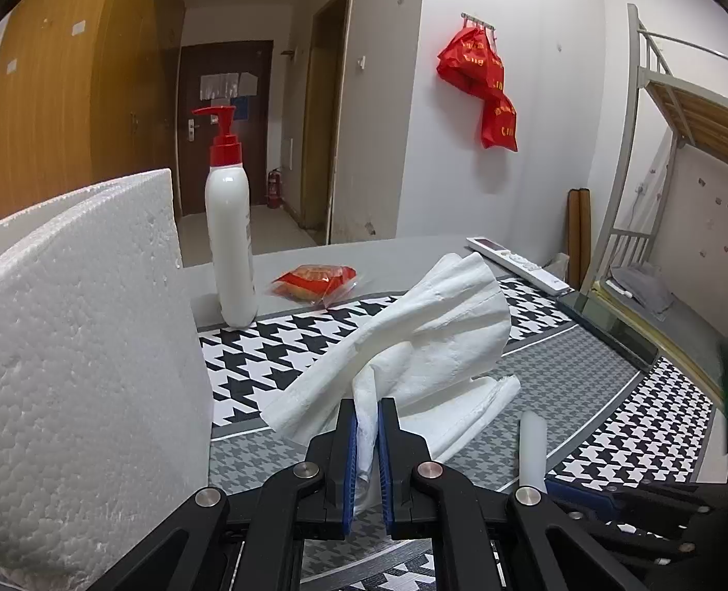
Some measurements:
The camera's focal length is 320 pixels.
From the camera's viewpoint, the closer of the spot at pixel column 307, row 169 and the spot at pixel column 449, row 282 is the spot at pixel column 449, row 282.
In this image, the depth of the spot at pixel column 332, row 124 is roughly 2.4m.
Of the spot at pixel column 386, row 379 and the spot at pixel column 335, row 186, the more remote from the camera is the spot at pixel column 335, row 186.
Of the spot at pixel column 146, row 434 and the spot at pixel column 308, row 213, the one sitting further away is the spot at pixel column 308, row 213.
